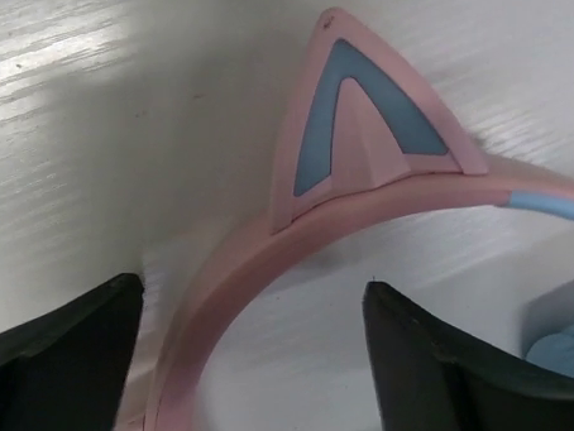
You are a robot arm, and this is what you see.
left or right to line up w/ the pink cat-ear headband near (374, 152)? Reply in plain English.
With the gripper as reference, the pink cat-ear headband near (374, 152) sits to the right.
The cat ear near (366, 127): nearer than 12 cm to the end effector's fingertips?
yes
